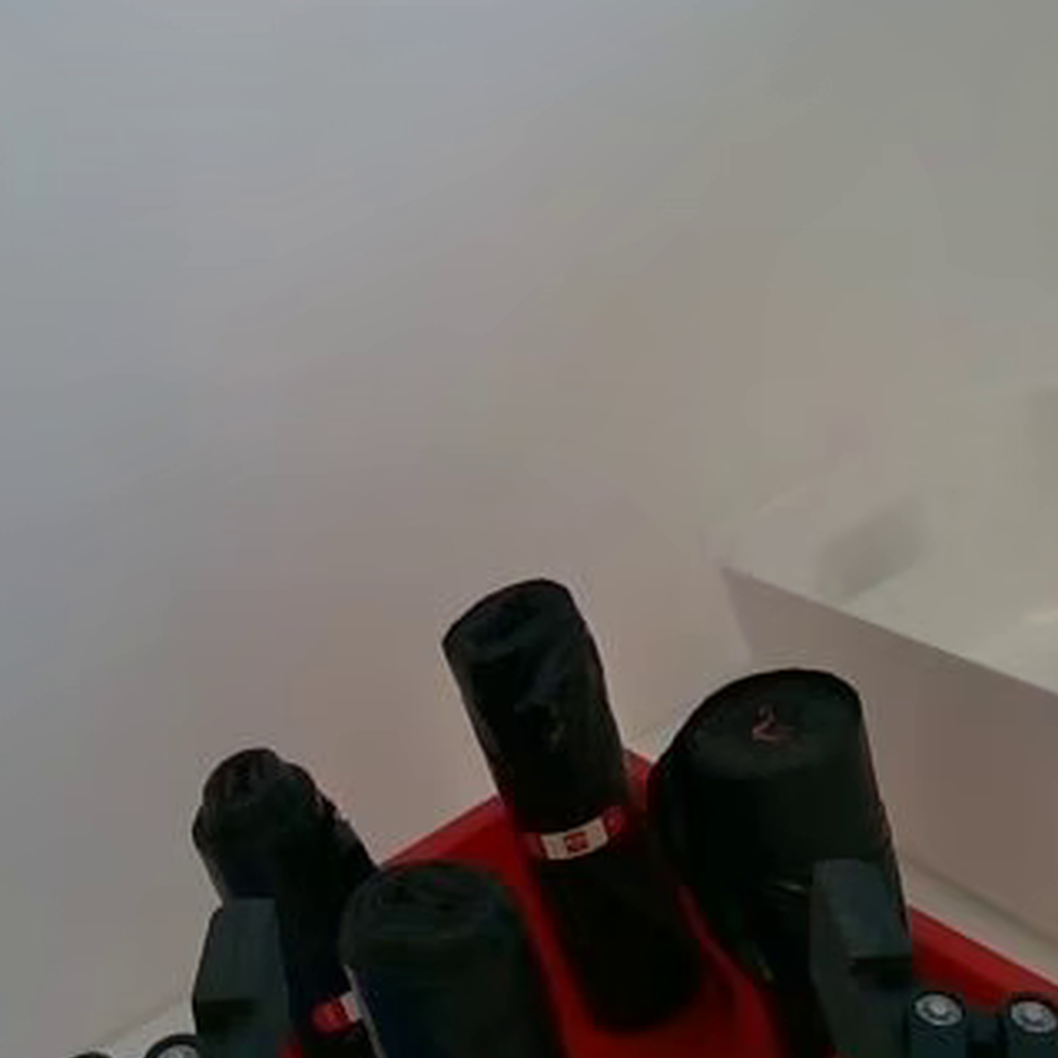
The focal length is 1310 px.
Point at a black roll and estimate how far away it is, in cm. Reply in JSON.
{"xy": [522, 655], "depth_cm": 39.1}
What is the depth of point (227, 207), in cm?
49.7
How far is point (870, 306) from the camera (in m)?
0.660
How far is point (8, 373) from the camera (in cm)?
46.9
